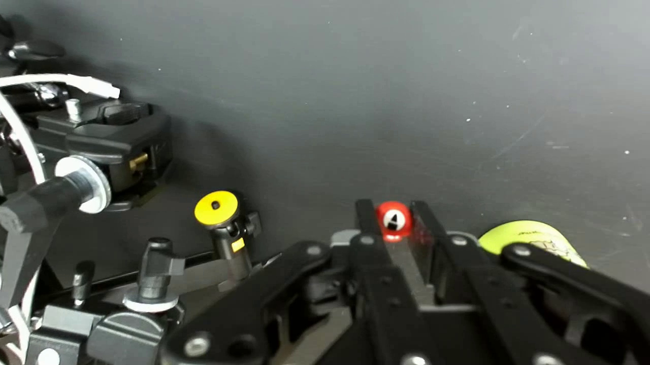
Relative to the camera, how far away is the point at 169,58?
0.930 ft

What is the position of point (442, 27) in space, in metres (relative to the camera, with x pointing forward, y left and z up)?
(0.255, -0.079, 0.108)

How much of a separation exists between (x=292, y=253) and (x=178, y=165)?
0.788ft

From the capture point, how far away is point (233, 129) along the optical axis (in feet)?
0.997

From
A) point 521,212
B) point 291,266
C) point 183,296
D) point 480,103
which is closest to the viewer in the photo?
point 291,266

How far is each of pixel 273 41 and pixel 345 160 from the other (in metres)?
0.107

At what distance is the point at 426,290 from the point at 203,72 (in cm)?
27.7

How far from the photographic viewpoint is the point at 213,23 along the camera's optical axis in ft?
0.884

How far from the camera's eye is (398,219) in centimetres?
16.4

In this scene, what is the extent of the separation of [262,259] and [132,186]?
153mm

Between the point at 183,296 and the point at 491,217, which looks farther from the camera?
the point at 183,296

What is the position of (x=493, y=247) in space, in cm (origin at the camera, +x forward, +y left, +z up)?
(30.2, -13.5, -5.1)

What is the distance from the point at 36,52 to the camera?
0.787ft

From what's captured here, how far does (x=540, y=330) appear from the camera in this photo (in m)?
0.077

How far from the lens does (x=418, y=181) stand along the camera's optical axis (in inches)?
12.13

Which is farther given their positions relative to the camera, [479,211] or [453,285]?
[479,211]

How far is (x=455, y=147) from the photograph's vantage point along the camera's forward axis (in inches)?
11.47

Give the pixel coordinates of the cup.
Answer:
(528, 238)
